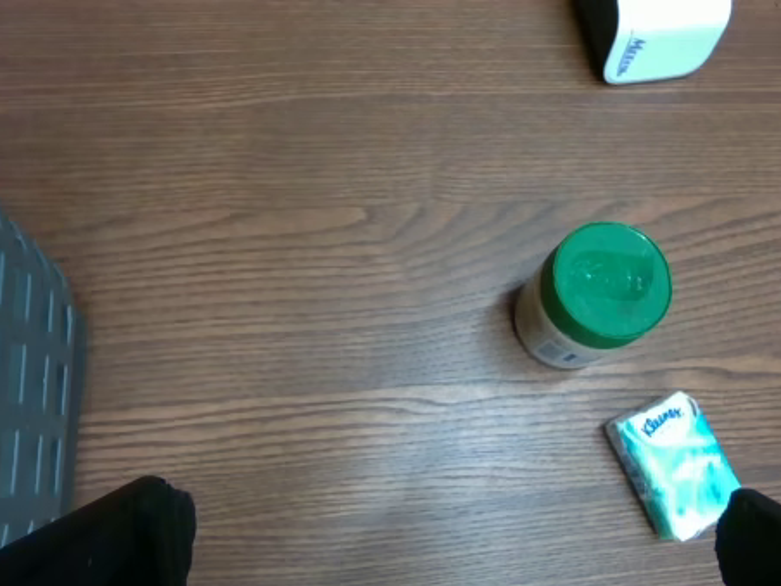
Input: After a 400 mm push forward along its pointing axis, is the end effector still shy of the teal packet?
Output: no
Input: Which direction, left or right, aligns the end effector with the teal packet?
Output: right
